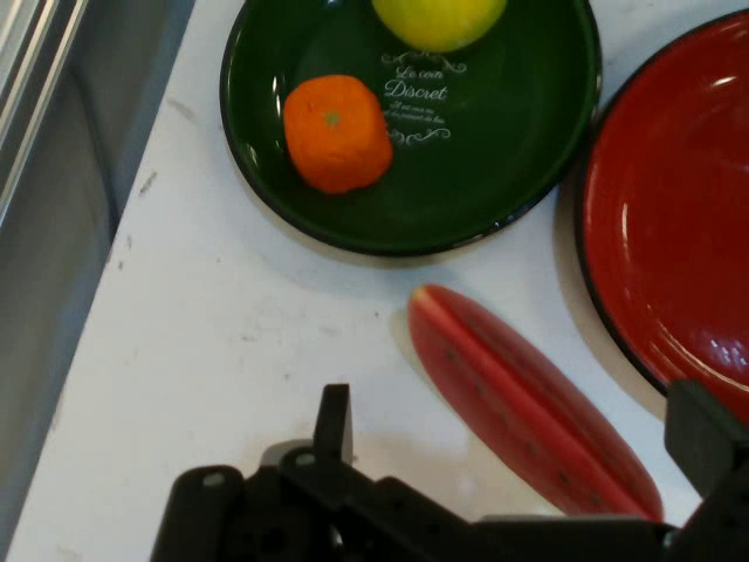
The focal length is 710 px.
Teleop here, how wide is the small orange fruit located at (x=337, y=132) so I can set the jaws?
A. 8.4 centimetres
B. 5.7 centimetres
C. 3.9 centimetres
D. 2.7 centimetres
B.
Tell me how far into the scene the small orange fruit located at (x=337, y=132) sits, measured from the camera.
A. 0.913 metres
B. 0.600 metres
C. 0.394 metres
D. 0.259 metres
C.
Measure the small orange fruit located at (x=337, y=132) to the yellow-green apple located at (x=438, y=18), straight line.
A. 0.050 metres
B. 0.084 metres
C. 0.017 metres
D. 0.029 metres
B.
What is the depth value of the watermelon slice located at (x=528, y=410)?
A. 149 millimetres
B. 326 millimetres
B.
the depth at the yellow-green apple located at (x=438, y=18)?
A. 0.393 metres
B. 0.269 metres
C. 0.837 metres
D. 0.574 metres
A.
